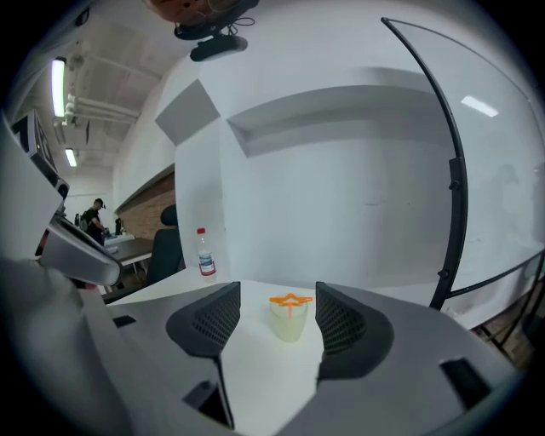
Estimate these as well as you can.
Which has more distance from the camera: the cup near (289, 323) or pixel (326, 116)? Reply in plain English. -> Pixel (326, 116) is the more distant one.
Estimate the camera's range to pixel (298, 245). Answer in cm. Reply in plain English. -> Depth: 60.7 centimeters.
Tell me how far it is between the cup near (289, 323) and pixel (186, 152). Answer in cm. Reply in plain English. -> The distance is about 87.8 centimeters.
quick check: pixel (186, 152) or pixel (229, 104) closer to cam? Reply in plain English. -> Should be pixel (229, 104).
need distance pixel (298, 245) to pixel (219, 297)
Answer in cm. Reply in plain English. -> Roughly 55.9 centimeters.
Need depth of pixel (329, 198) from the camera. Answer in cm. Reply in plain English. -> Roughly 53.8 centimeters from the viewpoint.
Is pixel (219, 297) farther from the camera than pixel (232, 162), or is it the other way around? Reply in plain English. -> Pixel (232, 162), it's more distant.
